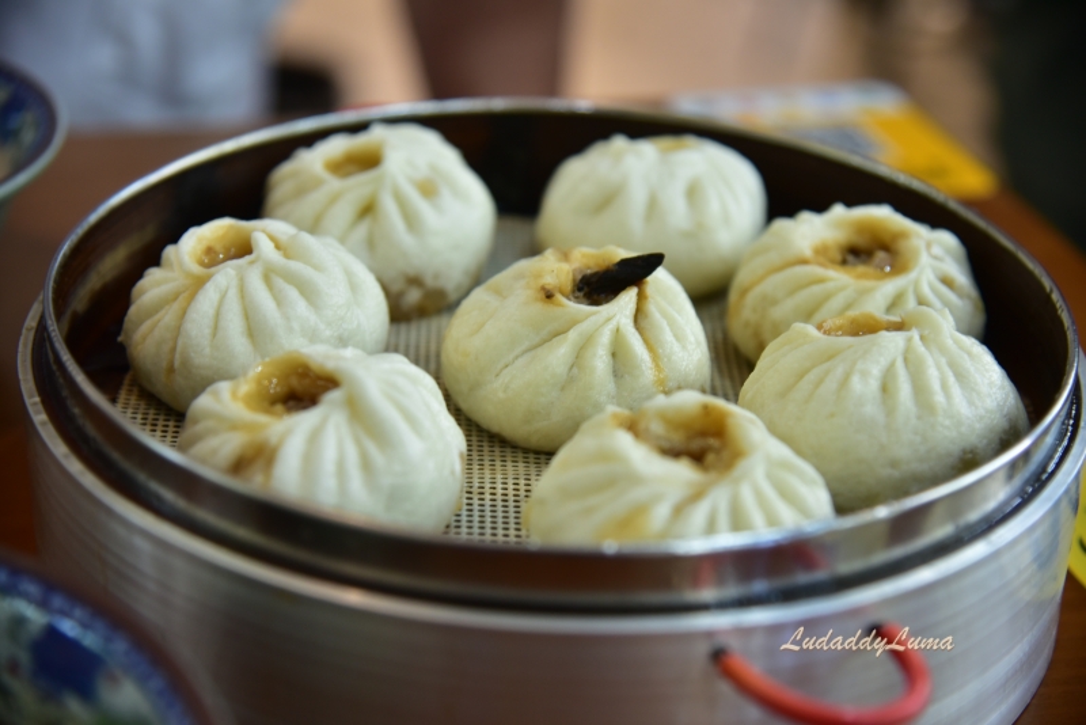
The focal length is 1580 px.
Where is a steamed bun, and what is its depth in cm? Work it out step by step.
Position in the image: (672, 475)
Edges: (534, 489), (813, 467)
Span in the image = sqrt((813 - 534)^2 + (489 - 467)^2) = 280 px
Actual span ≈ 6.4 cm
Distance = focal length * actual span / span in the image = 1580 * 6.4 / 280 = 36.1 cm
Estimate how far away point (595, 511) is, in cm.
35.6
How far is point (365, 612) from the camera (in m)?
0.324
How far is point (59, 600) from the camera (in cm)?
30.3
